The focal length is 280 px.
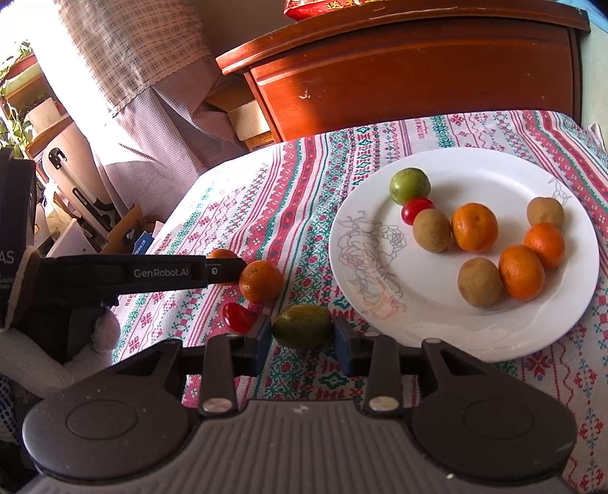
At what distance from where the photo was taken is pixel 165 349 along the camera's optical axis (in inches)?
3.09

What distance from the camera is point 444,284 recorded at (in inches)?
6.20

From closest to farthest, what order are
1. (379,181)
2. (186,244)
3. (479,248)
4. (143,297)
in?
(479,248)
(379,181)
(143,297)
(186,244)

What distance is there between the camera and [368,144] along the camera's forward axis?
31.3 cm

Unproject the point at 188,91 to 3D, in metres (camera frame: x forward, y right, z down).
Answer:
(0.469, -0.224, -0.331)

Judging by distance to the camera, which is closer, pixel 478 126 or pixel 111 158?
pixel 478 126

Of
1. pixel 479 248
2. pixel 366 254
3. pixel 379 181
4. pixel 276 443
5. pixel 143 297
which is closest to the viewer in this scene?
pixel 276 443

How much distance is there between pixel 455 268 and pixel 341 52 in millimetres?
275

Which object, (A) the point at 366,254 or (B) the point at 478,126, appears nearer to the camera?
(A) the point at 366,254

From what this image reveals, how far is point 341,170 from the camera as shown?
0.297 meters

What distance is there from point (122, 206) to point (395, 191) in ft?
2.184

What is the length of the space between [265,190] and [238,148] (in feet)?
1.004

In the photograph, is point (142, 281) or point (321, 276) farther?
point (321, 276)

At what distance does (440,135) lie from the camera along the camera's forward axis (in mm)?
275

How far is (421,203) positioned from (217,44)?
796 millimetres

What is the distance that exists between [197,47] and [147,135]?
23.5cm

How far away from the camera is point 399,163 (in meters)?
0.245

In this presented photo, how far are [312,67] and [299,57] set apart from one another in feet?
0.070

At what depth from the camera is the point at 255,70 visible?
0.317 meters

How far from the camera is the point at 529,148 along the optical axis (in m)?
0.209

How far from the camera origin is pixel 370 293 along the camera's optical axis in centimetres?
16.5

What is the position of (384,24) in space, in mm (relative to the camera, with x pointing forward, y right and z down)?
(223, 93, -255)

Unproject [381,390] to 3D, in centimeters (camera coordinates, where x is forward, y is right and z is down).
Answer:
(6.2, 2.0, 3.3)
